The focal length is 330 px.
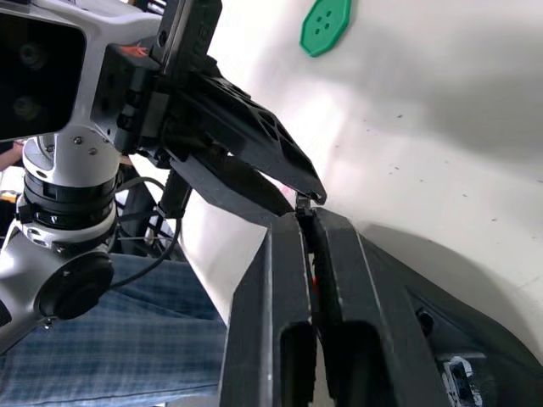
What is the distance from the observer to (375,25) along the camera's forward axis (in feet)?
0.696

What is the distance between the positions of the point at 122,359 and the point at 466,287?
0.690m

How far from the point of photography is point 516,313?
0.418 feet

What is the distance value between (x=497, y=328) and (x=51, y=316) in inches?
12.14

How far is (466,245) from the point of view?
0.148m

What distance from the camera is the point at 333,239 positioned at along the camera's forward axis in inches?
2.90

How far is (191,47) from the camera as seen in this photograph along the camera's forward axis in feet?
0.410

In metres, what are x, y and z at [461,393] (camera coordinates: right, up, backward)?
(0.066, -0.068, -0.113)

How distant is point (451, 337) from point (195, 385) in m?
0.738

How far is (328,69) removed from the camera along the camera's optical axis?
0.243 m

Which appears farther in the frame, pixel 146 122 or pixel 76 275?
pixel 76 275

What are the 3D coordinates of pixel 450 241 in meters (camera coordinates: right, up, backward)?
(0.083, -0.020, -0.153)

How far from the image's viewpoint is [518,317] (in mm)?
127

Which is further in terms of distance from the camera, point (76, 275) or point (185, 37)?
point (76, 275)

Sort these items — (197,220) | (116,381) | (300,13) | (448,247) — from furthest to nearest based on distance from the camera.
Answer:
(116,381) > (197,220) > (300,13) > (448,247)

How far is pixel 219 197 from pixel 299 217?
52mm

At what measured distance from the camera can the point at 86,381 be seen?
601 millimetres

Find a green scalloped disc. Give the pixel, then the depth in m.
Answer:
(324,25), 0.243 m
